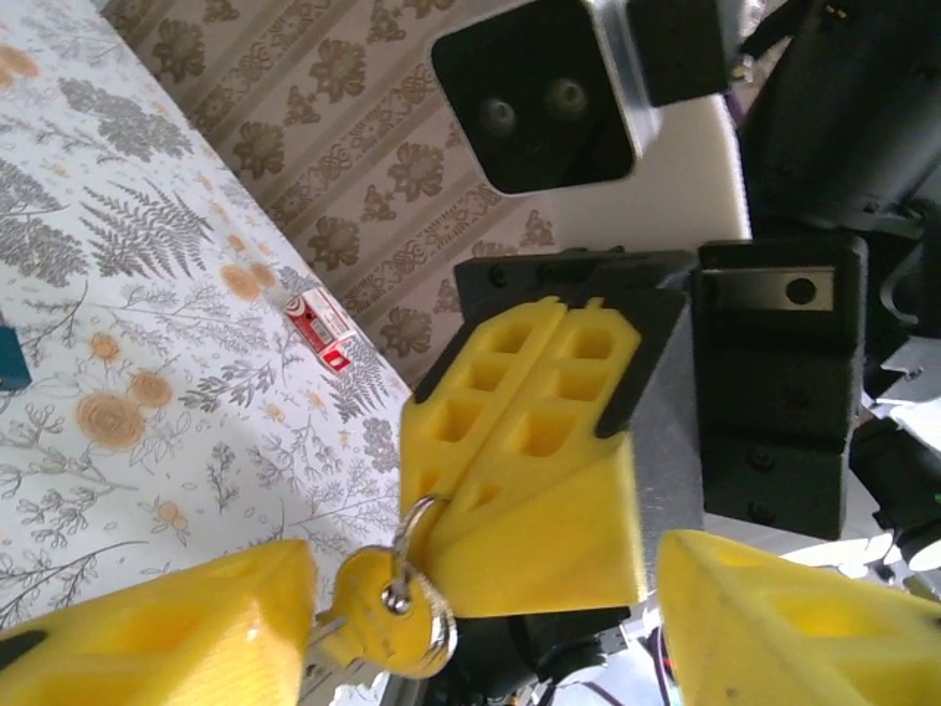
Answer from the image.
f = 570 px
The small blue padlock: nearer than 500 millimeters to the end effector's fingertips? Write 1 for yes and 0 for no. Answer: 1
